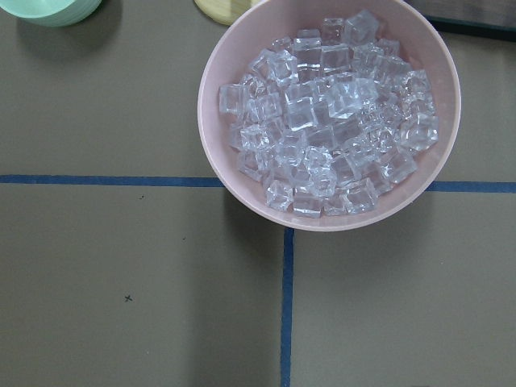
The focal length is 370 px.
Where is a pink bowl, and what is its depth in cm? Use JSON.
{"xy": [275, 19], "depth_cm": 32.7}
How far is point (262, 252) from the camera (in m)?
0.381
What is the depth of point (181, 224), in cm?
39.6
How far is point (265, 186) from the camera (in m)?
0.333
